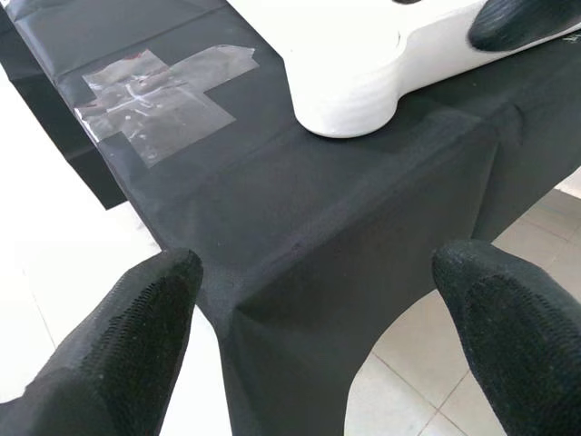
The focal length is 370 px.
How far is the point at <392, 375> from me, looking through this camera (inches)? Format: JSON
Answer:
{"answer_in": 31.9}
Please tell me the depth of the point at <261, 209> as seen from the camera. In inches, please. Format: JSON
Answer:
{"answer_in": 8.0}
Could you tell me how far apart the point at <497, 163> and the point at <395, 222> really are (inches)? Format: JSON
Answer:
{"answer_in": 3.6}
